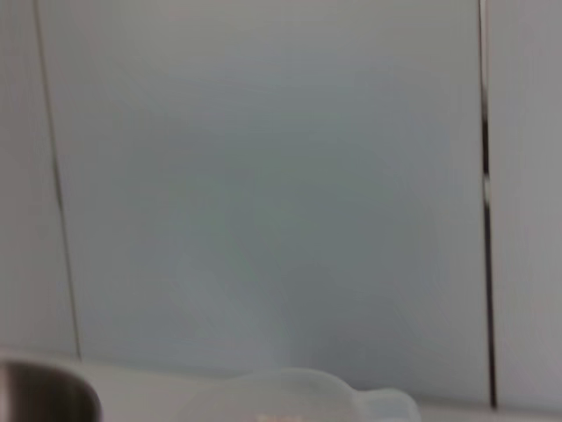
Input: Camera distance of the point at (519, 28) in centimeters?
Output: Approximately 35.1 cm.
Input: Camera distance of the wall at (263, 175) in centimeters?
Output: Approximately 43.5 cm.
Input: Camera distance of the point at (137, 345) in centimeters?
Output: Approximately 52.0 cm.
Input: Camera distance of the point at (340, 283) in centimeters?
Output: Approximately 42.8 cm.
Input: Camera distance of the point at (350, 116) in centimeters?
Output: Approximately 40.0 cm.
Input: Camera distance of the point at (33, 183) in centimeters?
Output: Approximately 54.3 cm.
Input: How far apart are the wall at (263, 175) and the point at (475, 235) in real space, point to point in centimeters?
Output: Approximately 16.9 cm.
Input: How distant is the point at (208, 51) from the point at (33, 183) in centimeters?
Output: Approximately 23.9 cm.
